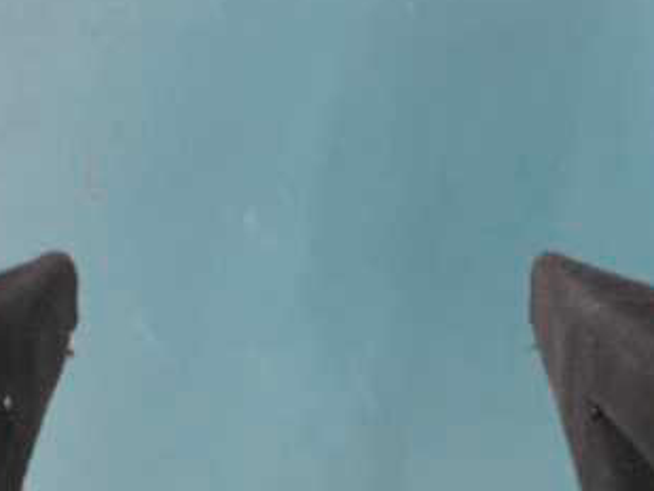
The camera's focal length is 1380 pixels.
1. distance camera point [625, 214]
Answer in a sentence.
Looking through the camera, point [625, 214] is about 20.5 cm away.
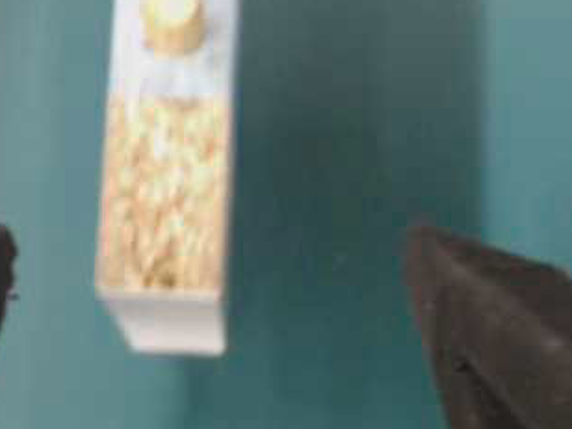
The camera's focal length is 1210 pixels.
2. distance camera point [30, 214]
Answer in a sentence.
Looking through the camera, point [30, 214] is about 19.4 cm away.
